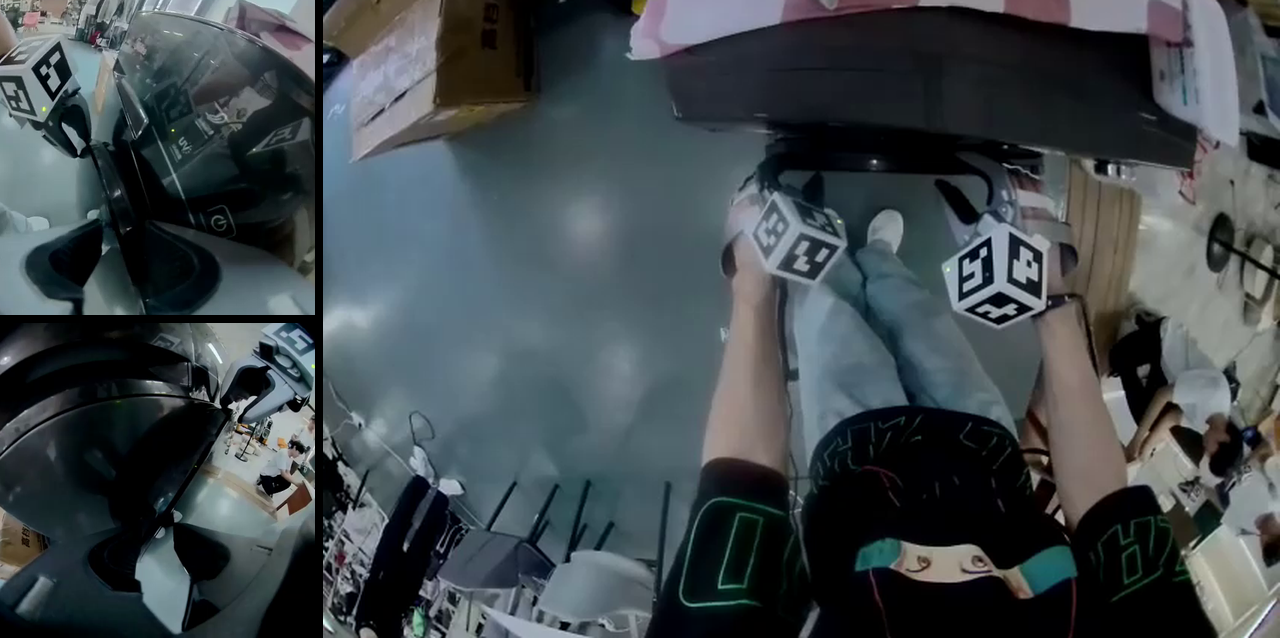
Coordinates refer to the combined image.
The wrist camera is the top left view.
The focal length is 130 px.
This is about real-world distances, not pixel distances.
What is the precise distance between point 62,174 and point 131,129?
779 millimetres

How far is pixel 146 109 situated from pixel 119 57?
0.155 metres

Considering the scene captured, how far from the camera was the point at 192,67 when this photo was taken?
0.083 metres

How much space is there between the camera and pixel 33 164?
58.4 cm

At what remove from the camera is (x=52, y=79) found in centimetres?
10.3

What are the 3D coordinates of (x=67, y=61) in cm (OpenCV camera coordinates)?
(-10.4, -12.2, 11.3)

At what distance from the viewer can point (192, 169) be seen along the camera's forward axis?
0.291ft

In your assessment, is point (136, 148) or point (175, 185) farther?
point (136, 148)

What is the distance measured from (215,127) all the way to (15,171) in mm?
984

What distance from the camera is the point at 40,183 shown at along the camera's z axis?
564 mm

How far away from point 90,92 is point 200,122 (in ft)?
5.121

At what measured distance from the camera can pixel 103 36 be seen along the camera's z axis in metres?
1.895

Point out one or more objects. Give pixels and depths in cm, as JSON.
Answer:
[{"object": "power symbol", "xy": [219, 222], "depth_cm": 7.2}]

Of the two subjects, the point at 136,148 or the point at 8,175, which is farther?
the point at 8,175

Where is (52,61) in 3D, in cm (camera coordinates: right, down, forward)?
(-10.8, -10.9, 9.1)

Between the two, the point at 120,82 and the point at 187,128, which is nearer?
the point at 187,128

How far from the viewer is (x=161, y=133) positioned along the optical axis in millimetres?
113

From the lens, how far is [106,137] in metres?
0.236
